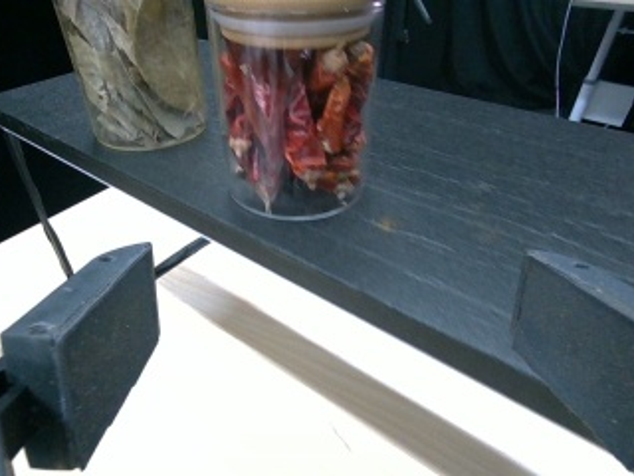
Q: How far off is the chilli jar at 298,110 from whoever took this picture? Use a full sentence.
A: Relative to the camera, the chilli jar at 298,110 sits at a depth of 0.156 metres.
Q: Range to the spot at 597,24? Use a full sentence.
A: The spot at 597,24 is at a depth of 1.678 metres.
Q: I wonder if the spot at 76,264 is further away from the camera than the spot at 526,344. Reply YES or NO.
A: YES
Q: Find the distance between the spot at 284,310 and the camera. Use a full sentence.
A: Looking through the camera, the spot at 284,310 is about 0.428 metres away.
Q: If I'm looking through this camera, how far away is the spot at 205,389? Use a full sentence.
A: The range from the camera to the spot at 205,389 is 0.355 metres.
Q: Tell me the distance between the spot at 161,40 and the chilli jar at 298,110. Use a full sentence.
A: The actual distance between the spot at 161,40 and the chilli jar at 298,110 is close to 0.098 metres.
